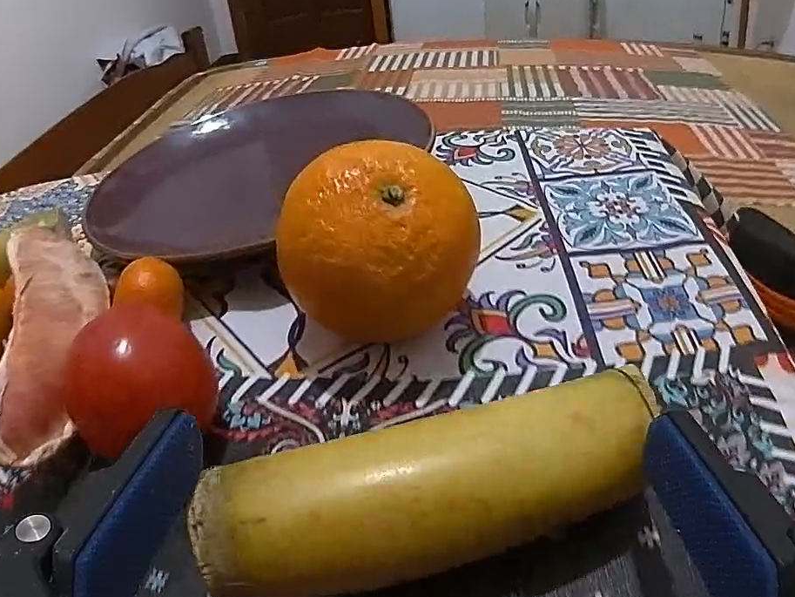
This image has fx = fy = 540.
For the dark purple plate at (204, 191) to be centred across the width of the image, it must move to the right.
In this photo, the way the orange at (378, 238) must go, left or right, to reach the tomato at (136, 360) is left.
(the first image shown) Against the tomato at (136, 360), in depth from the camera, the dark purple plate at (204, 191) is farther.
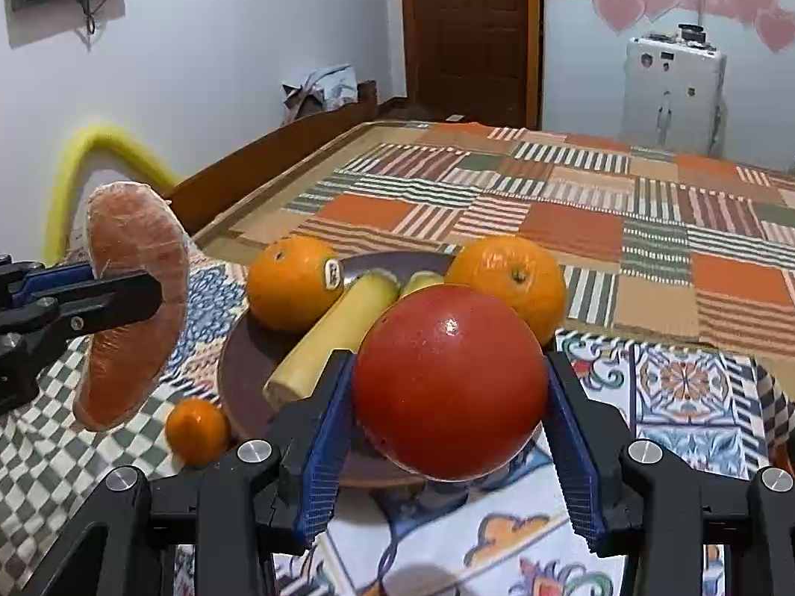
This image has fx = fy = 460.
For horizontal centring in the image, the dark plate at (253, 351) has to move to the right.
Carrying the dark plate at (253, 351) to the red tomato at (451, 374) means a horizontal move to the right in the frame.
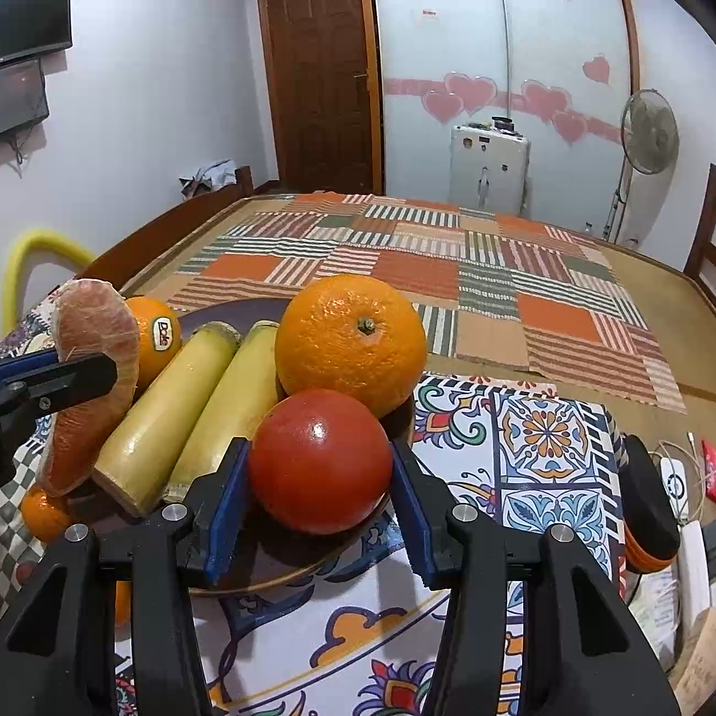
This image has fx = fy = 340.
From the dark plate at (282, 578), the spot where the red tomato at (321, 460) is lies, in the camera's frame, 1.3cm right, 4.9cm up and 1.1cm back.
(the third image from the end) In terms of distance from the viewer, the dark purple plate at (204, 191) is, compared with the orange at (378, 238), farther.
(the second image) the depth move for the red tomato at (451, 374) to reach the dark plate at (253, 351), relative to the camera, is farther
